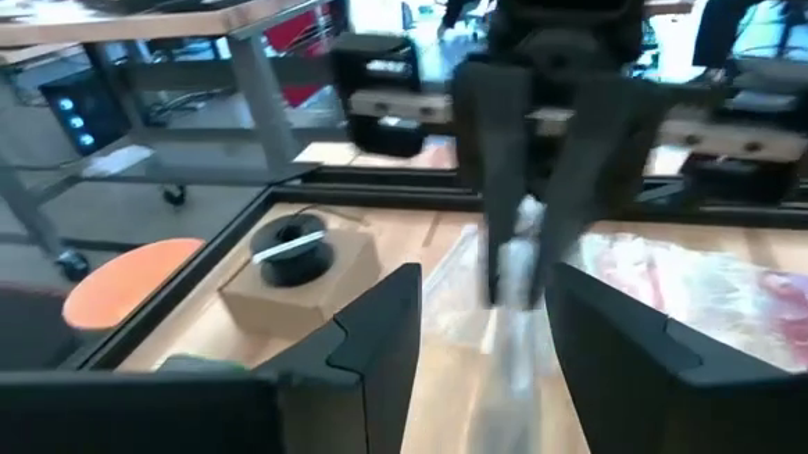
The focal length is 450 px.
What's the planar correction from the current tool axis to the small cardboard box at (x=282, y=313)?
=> 0.153 m to the left, 0.162 m down
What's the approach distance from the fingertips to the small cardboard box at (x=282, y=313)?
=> 0.235 m
